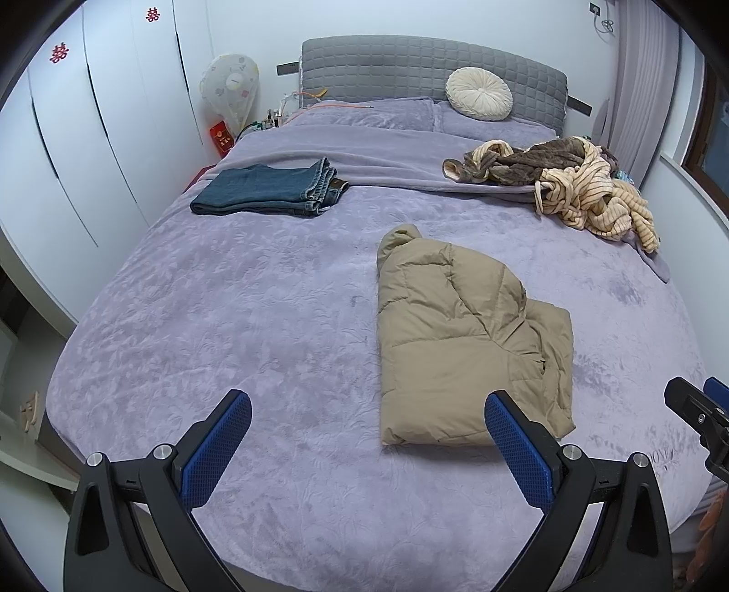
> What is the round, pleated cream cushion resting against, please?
The grey quilted headboard
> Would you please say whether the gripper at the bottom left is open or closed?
It is open.
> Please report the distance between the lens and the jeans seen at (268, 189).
approximately 720 mm
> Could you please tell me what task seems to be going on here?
Clothes on a bed seem to be getting folded or tidied.
